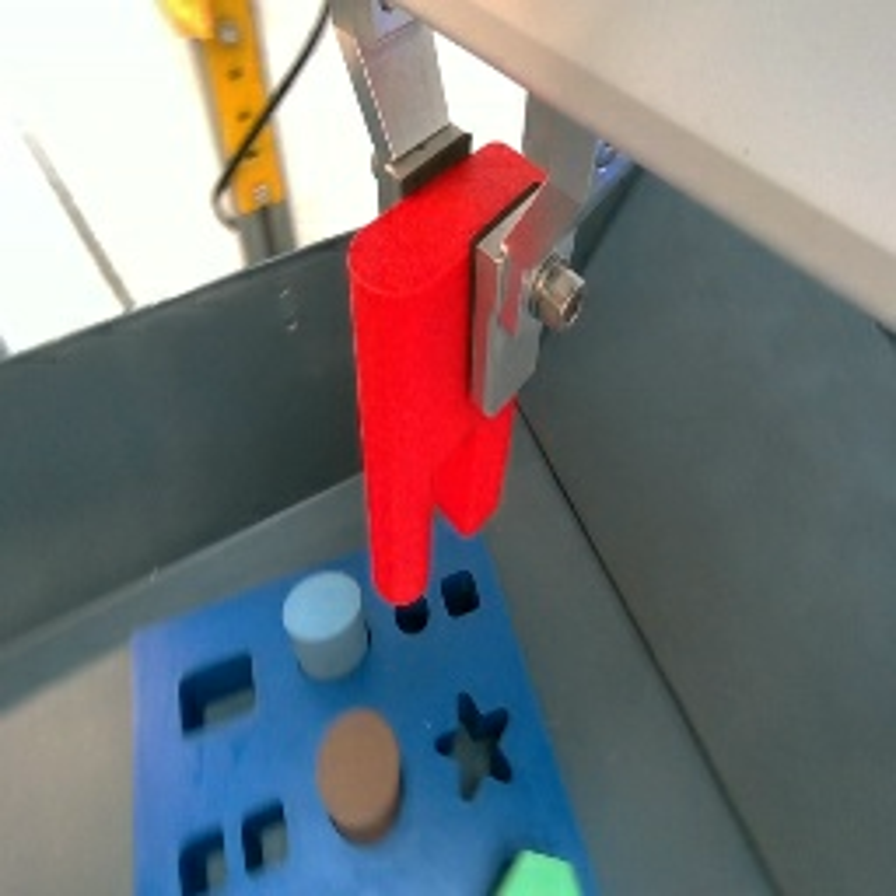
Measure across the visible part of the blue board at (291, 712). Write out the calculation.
Physical size ≈ 23.5 cm
Edge pixels: (138, 712), (537, 712)
Size in pixels = 537 − 138 = 399 px
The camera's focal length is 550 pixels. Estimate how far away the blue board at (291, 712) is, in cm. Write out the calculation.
Distance from the camera = focal length × physical size / size in pixels = 550 × 23.5 / 399 = 32.4 cm
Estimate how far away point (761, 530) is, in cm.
35.2
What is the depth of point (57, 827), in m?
0.332
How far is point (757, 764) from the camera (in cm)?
34.1
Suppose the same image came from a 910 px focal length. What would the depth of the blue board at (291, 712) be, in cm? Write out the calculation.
Distance from the camera = focal length × physical size / size in pixels = 910 × 23.5 / 399 = 53.6 cm
